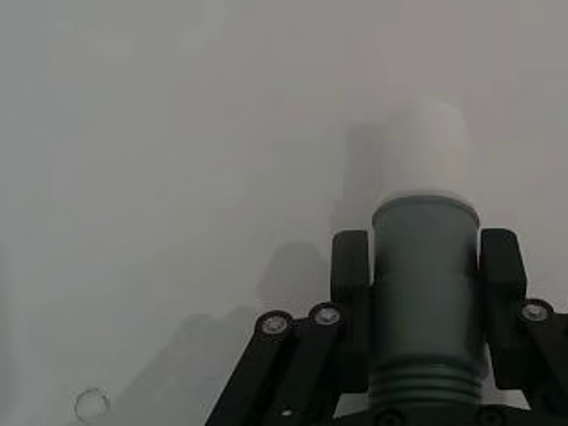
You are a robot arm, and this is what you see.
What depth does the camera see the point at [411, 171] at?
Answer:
I'd estimate 0.177 m.
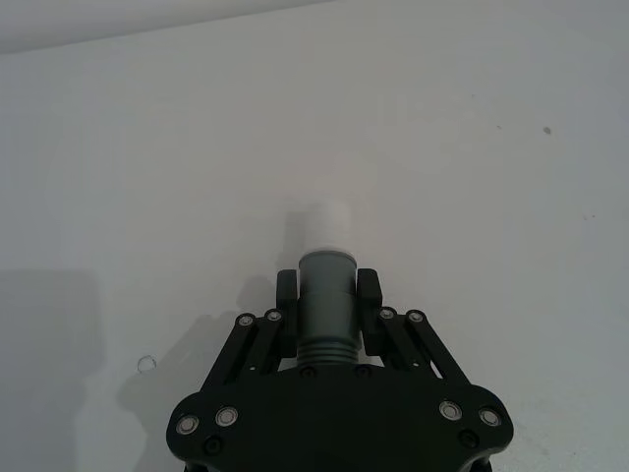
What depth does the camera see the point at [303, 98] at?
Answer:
I'd estimate 0.298 m.
